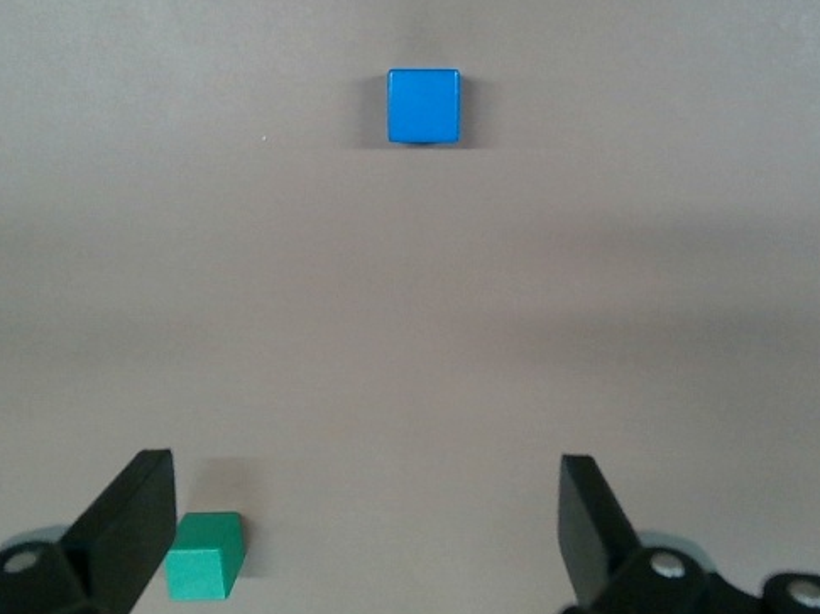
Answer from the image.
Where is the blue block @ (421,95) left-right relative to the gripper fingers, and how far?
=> Right: 1.7 centimetres
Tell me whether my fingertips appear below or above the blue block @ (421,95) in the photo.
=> Below
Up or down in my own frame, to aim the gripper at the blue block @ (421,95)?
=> Up
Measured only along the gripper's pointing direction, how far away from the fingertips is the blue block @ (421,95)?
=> Roughly 30.6 centimetres
